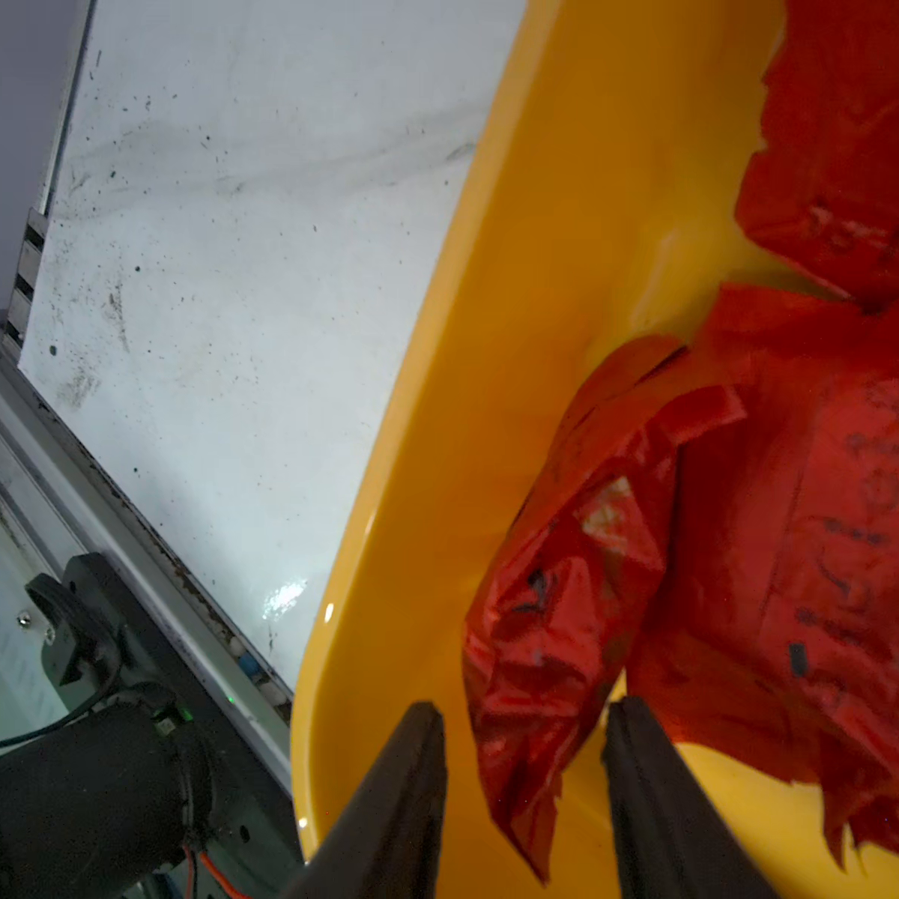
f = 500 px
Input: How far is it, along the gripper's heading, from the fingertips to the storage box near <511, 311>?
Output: ~0.031 meters
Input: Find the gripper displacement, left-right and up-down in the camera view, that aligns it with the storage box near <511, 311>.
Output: 0.003 meters left and 0.066 meters up
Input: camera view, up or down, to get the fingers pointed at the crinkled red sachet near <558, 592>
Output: up
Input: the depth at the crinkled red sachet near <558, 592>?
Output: ~0.087 meters
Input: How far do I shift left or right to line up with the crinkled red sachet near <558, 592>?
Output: 0.006 meters right
